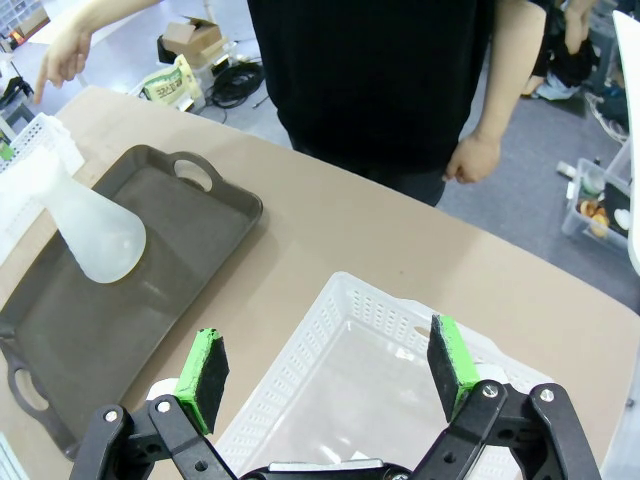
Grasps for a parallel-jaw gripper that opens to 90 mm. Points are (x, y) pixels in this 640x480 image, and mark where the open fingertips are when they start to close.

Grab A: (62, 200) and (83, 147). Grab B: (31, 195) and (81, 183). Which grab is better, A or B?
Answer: B

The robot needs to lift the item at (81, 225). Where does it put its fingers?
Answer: [[37, 218], [82, 167]]

